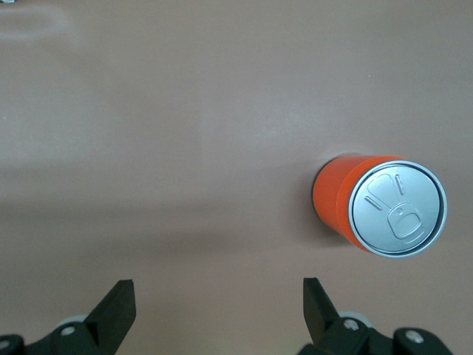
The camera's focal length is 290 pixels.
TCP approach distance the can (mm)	304
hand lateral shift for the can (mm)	253 to the right
